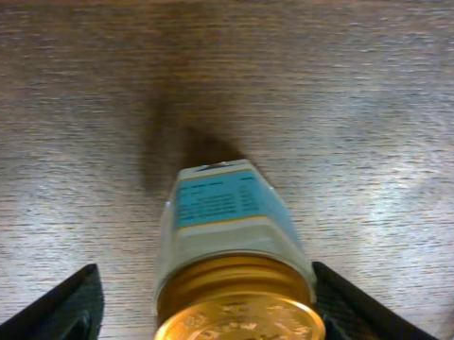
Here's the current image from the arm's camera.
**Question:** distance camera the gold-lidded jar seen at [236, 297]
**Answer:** 61 mm.

